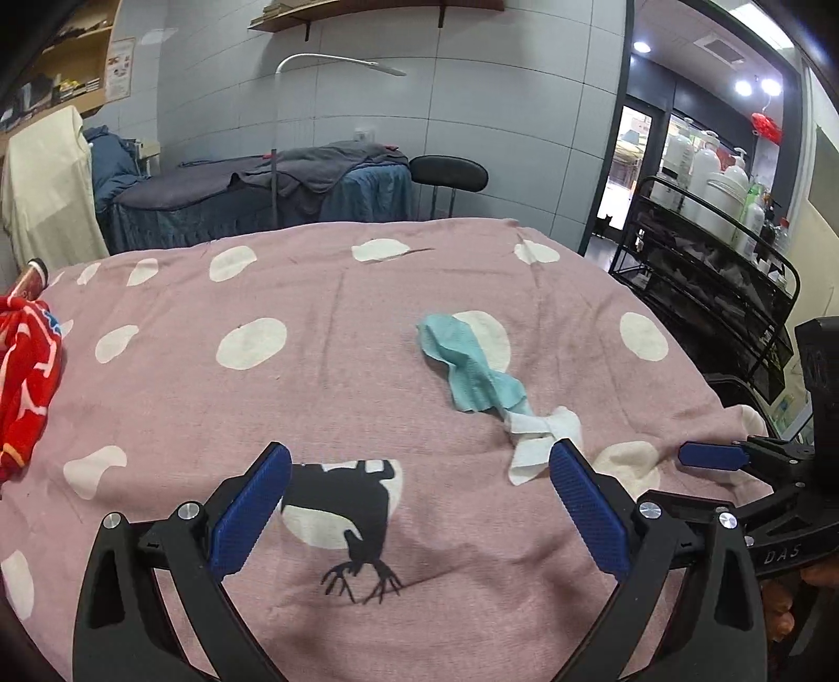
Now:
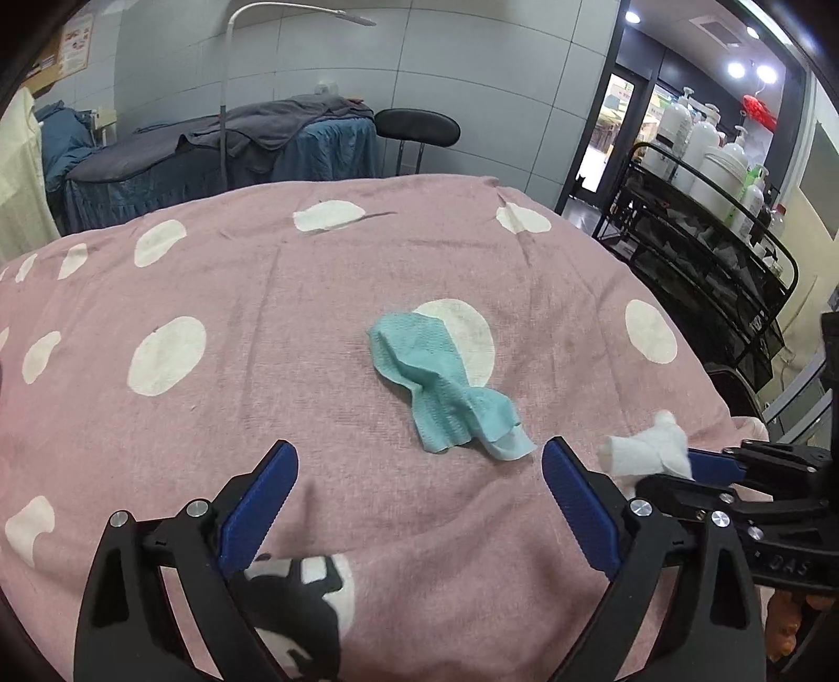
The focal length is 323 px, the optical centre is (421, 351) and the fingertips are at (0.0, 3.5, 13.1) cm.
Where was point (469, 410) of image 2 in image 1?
[489, 382]
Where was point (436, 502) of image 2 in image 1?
[463, 442]
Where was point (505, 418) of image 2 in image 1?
[516, 393]
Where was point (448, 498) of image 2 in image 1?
[472, 442]
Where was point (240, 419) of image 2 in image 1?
[319, 383]
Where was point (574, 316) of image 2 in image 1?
[576, 325]
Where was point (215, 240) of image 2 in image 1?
[285, 264]
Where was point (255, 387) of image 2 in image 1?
[330, 363]
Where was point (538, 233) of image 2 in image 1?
[547, 263]
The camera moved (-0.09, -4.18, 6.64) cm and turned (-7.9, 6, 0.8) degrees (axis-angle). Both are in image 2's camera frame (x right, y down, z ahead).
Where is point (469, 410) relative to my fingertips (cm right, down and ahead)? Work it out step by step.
In image 1: (489, 382)
Lens distortion: small
Without the rotation = (489, 382) rotated by (7.9, -6, -0.8) degrees = (454, 336)
Shift in y = 336 - 410 = -74 px
Pixels from centre = 336 - 351 = -15 px
Depth = (focal length * move down - pixels from centre * move ahead) / shift = (323 * (-4.18) - (-15) * 6.64) / (-74) = (-1350.14 - (-99.6)) / (-74) = -1250.54 / (-74) = 16.9 cm
Right of the camera = (x - centre x) * depth / focal length = (469 - 421) * 16.9 / 323 = 2.5 cm
Down from the camera = (y - centre y) * depth / focal length = (410 - 351) * 16.9 / 323 = 3.1 cm
From the fingertips = (right, down, depth) - fingertips = (2.5, 3.1, 16.9) - (0.0, 3.5, 13.1) = (2.5, -0.4, 3.8) cm
If I closed now, would that point be between the fingertips? no
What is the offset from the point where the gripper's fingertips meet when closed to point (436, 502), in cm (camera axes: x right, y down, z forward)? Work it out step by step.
In image 1: (463, 442)
Lens distortion: too large to triangulate
Depth by eye ~ 14.1 cm
Right of the camera ~ 0.7 cm
Down from the camera ~ 7.1 cm
From the fingertips = (right, down, depth) - fingertips = (0.7, 7.1, 14.1) - (0.0, 3.5, 13.1) = (0.7, 3.6, 1.0) cm
If I closed now, would that point be between the fingertips? no
